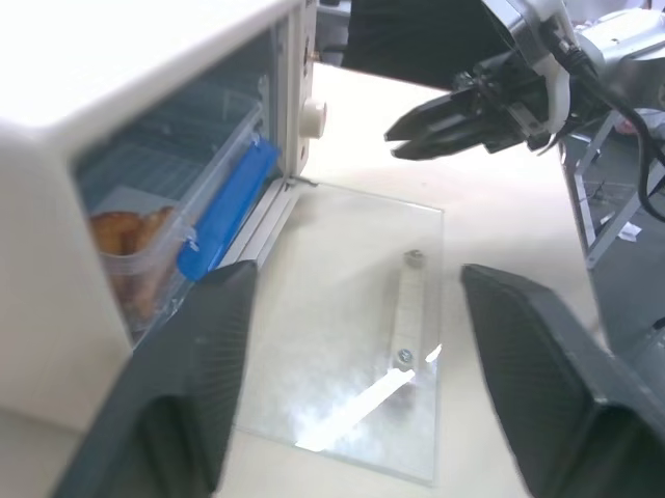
From where the picture was taken, point <329, 466> is about two hundred eighteen millimetres away.
Measured point to point, point <329, 466> and point <317, 266> are one hundred fifty-three millimetres apart.
The distance between the lens and point <434, 249> is three hundred fifty-seven millimetres.
The camera is separated from point <317, 266> by three hundred thirty millimetres.
Looking through the camera, point <253, 279> is about ninety-seven millimetres away.
